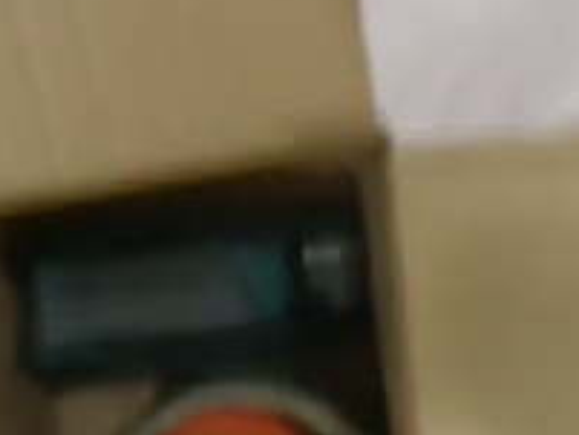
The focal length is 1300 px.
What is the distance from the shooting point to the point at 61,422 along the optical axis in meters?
0.428

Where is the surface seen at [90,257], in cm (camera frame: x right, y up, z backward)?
(-5.9, -1.2, -38.7)

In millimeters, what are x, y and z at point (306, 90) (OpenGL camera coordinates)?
(4, 28, -284)

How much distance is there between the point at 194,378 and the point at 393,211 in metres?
0.152

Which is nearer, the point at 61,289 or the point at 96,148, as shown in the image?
the point at 96,148

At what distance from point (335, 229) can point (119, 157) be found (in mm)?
133

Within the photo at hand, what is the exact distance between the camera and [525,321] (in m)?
0.283

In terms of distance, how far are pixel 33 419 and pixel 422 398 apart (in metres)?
0.148

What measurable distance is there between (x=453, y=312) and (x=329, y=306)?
124mm

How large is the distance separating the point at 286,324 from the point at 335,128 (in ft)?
0.423

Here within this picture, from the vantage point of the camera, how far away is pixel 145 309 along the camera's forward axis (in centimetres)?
38.9

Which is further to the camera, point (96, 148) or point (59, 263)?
point (59, 263)

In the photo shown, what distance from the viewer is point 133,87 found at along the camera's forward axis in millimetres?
281

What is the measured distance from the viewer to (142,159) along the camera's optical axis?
28.9 cm

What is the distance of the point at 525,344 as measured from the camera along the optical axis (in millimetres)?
283

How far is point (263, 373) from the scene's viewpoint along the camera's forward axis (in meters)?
0.419

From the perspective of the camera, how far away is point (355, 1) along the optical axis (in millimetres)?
276

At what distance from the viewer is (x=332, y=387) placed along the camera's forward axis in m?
0.427

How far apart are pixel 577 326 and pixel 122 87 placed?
4.34 inches

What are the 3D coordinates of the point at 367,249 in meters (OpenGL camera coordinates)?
(0.024, -0.010, -0.407)
